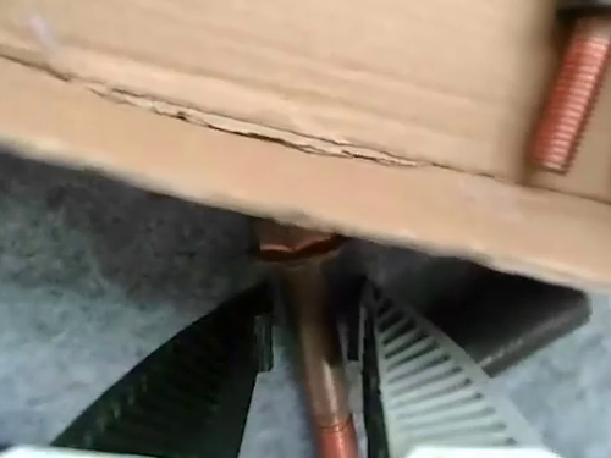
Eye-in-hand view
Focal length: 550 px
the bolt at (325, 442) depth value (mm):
120
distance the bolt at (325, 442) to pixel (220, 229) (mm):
52
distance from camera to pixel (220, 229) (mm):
105
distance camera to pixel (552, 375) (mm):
127
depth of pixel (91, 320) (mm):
103
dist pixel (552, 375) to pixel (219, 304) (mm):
76
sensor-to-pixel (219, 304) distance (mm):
110
